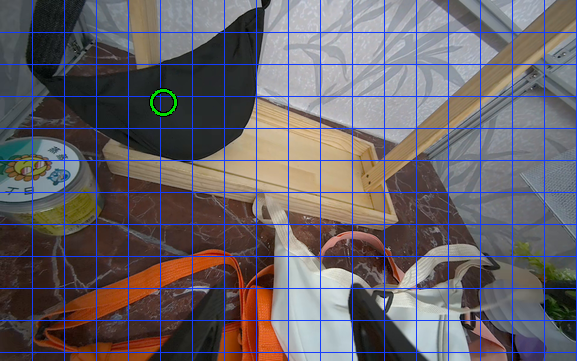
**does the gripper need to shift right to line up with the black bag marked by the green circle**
no

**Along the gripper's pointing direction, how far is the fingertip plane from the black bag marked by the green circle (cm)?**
25.7

